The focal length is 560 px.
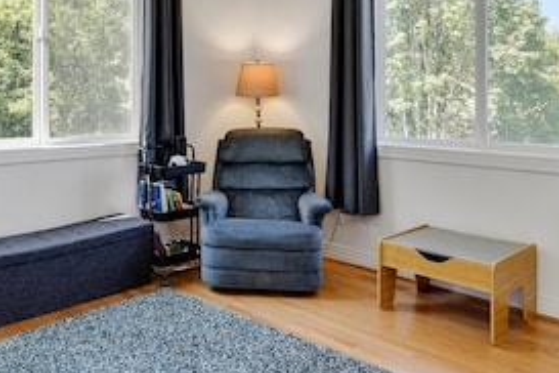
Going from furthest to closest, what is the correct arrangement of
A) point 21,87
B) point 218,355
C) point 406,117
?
point 406,117 → point 21,87 → point 218,355

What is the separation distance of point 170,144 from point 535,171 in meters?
2.21

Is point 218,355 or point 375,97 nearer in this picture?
point 218,355

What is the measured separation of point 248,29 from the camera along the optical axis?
4.41 meters

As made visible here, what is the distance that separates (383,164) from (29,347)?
7.87ft

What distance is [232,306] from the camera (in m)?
3.30

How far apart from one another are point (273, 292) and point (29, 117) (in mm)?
1836

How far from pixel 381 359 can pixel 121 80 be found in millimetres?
2387

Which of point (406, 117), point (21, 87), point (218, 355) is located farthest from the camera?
point (406, 117)

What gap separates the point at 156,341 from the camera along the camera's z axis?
2777mm

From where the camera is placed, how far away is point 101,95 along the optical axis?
3641 mm

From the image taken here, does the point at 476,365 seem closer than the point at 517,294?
Yes

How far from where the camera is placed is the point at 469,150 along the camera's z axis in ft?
11.5

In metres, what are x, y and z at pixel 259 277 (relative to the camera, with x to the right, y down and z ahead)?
(-0.14, 0.51, 3.45)

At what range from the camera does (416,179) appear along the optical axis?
374 cm

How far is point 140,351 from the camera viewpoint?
2.66 meters

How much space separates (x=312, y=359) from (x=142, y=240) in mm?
1382

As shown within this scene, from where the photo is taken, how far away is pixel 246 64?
411 cm

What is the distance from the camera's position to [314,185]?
13.1 feet

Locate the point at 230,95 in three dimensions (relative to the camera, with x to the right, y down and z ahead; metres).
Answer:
(-0.41, -0.75, 4.39)

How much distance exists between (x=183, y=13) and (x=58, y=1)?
0.94m

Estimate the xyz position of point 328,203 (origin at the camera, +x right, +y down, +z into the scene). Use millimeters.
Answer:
(282, 82, 3552)

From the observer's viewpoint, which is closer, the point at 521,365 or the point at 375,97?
the point at 521,365
